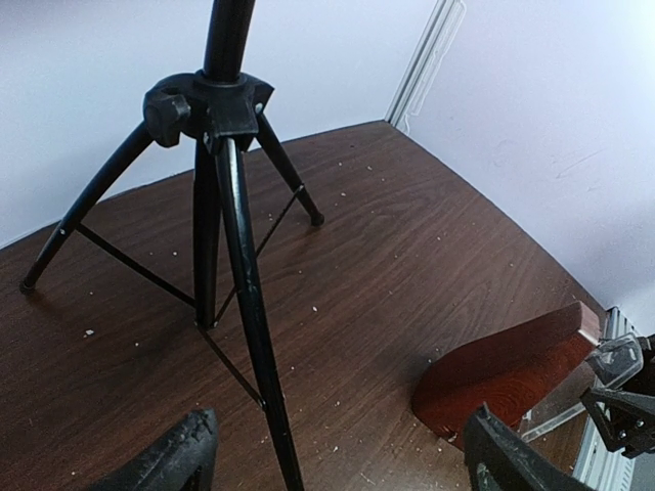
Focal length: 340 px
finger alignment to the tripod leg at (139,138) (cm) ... left by 11.3, then up by 7.7
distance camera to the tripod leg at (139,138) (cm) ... 16.3
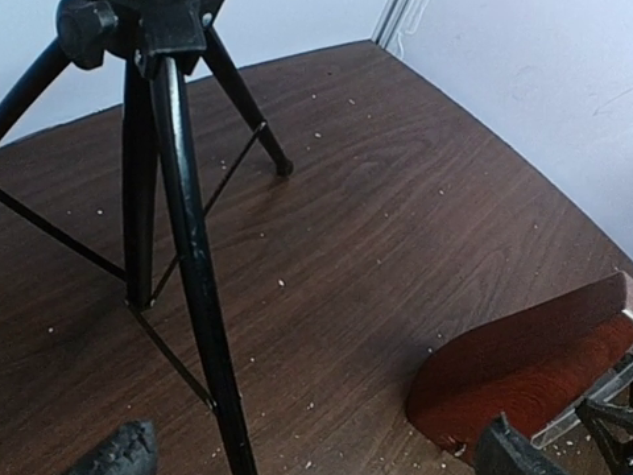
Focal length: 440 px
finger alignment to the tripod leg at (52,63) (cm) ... left by 11.6, then up by 8.1
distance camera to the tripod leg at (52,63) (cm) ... 16.2
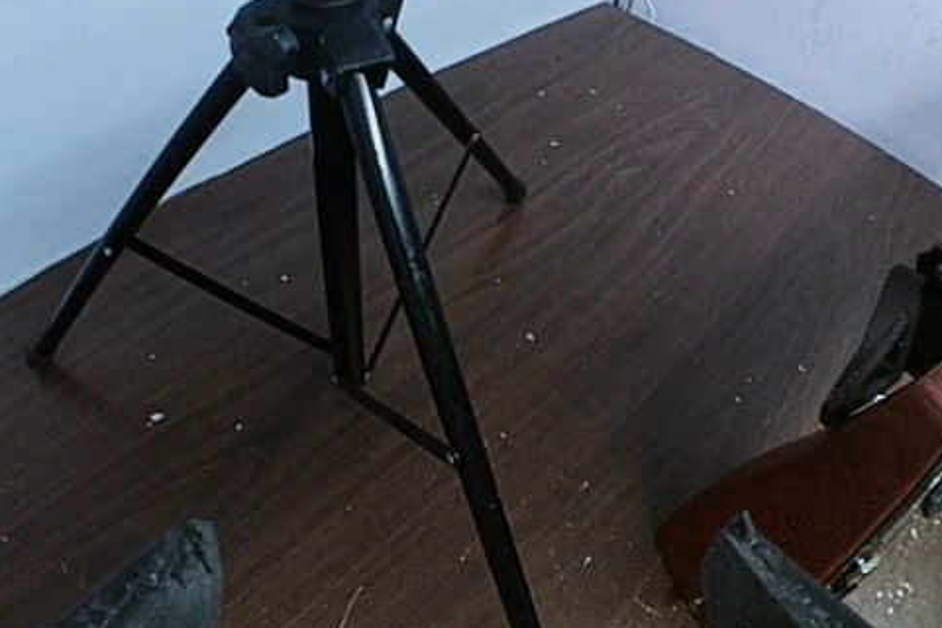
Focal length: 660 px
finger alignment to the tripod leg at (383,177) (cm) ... left by 2.8, then up by 0.9
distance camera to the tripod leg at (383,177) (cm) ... 22.3
